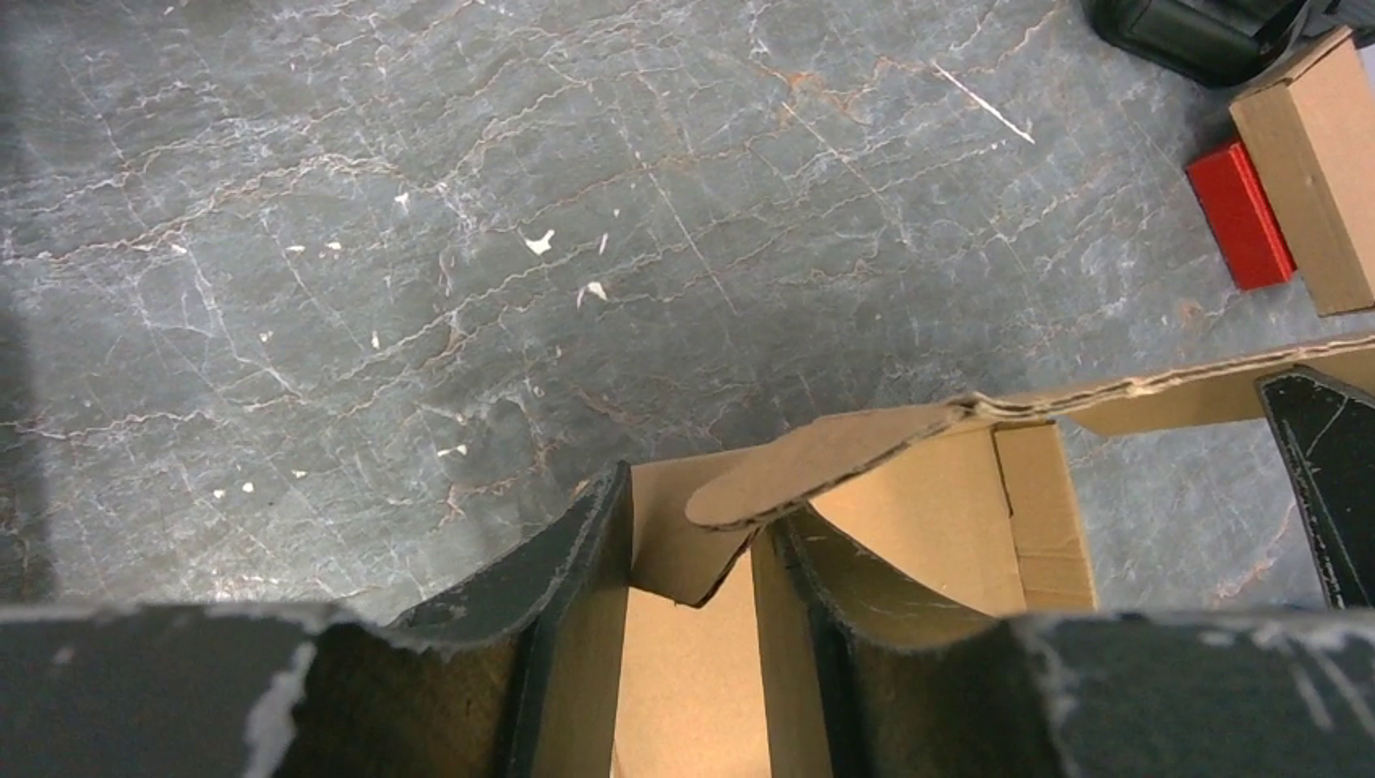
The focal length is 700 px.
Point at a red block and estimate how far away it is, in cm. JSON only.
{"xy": [1225, 179], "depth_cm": 37.8}
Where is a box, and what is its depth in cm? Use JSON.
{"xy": [1306, 112], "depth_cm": 35.0}
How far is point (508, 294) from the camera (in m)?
0.239
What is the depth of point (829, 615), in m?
0.073
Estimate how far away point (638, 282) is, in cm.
25.7
